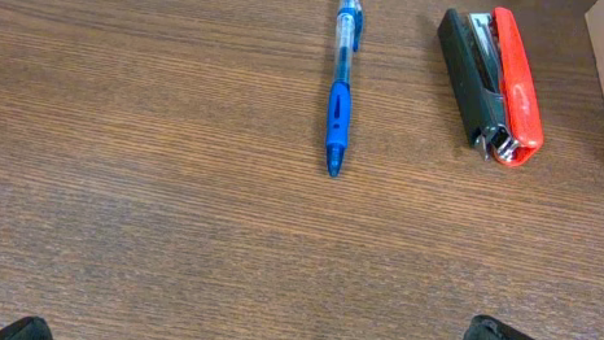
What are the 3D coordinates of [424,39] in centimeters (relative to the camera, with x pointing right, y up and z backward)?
(7.6, 8.2, -27.7)

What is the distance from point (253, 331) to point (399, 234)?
84 millimetres

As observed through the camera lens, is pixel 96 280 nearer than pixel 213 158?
Yes

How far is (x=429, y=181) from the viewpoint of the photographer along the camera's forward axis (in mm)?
225

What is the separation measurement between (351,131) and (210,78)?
0.282 feet

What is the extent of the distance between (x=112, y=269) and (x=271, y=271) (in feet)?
0.235

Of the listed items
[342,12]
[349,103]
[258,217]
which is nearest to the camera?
[258,217]

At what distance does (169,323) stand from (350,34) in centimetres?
19.1

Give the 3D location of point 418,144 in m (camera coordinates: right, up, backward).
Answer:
(0.062, 0.013, -0.235)

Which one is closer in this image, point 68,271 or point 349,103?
point 68,271

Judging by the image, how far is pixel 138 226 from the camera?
19.1 centimetres

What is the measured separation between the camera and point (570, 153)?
24.5 cm

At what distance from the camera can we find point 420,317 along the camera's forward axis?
0.618 feet

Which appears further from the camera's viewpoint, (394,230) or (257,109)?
(257,109)

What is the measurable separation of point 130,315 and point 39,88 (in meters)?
0.140

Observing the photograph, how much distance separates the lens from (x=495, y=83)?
23.9 centimetres

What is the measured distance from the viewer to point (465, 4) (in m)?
0.299

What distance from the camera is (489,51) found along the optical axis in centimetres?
25.2

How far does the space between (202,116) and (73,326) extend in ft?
0.396

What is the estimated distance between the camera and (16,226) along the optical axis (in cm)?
18.3

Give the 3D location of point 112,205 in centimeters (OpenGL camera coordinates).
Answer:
(-9.2, -1.7, -19.5)

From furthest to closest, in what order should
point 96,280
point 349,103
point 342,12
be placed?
point 342,12
point 349,103
point 96,280

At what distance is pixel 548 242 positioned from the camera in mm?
216
